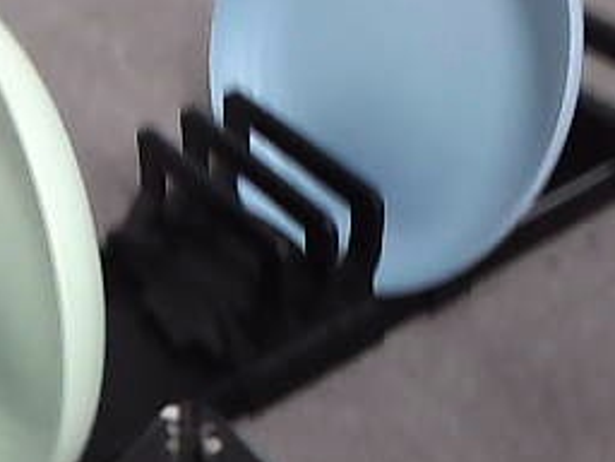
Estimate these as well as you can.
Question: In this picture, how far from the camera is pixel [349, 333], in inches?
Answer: 17.9in.

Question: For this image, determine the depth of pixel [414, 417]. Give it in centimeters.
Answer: 44.0cm.

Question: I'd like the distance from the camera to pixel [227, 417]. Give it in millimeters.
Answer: 440mm.

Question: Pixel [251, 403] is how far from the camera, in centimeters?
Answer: 44.2cm.

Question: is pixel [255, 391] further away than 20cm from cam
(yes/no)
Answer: Yes.

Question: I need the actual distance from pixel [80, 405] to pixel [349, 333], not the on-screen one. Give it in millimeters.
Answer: 150mm.

